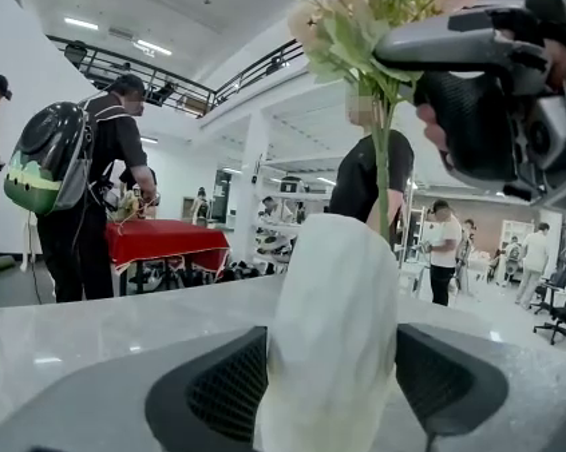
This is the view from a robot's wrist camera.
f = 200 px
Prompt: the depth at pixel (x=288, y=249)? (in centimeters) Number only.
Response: 245.7

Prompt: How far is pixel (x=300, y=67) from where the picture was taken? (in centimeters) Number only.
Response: 210.3

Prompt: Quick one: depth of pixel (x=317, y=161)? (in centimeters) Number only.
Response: 224.5

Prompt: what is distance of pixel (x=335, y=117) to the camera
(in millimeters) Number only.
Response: 3113

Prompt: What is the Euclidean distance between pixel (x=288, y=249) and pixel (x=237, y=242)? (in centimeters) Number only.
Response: 84.9

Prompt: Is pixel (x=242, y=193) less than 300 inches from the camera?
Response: yes

